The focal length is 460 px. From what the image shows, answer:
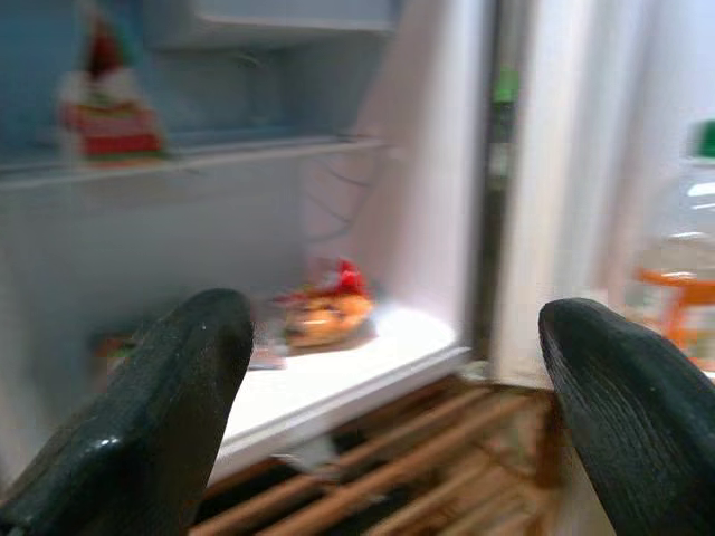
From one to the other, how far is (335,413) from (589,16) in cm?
35.0

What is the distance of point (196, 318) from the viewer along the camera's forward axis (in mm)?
78

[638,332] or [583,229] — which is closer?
[638,332]

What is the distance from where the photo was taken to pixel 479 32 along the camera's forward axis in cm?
38.2

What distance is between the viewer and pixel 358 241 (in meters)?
0.58

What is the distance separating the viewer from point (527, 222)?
0.39 meters

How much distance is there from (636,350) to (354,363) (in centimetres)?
34.9

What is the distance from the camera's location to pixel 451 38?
406 millimetres

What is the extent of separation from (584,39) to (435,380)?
1.013 feet

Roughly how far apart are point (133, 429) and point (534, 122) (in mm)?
376

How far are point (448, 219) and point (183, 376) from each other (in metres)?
0.41

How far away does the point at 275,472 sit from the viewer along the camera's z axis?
34.4 centimetres

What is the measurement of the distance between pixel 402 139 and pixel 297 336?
23.3cm

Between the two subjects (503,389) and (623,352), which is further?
(503,389)

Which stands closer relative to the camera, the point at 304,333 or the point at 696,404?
the point at 696,404

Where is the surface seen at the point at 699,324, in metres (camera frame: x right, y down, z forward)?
(0.218, 0.035, 0.289)

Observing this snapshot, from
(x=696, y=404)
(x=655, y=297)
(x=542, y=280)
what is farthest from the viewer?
(x=542, y=280)

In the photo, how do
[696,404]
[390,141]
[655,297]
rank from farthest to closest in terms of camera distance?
[390,141] → [655,297] → [696,404]

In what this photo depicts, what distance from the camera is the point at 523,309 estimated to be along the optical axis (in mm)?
414

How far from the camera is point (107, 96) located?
0.32 meters

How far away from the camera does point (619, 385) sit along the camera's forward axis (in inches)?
2.84

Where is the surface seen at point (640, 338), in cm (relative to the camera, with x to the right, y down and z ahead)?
(4.5, 1.1, 7.3)

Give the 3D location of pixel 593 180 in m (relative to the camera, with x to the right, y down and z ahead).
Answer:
(0.174, -0.067, 0.336)
